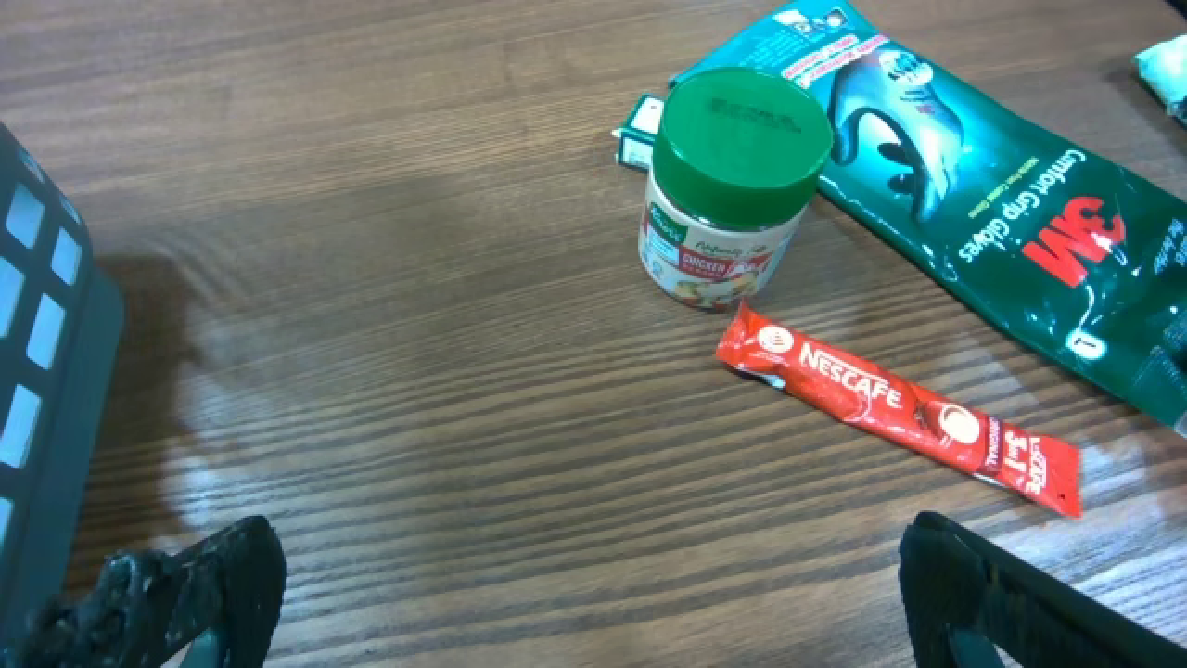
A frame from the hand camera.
Which way, right or left, should the small red-and-white packet be shifted to be centred horizontally in the image?
=> left
Quick check: is the lid less than 8 cm wide?
=> yep
To bring the lid over to the small red-and-white packet, does the robot need to move it down or up in the image?
=> down
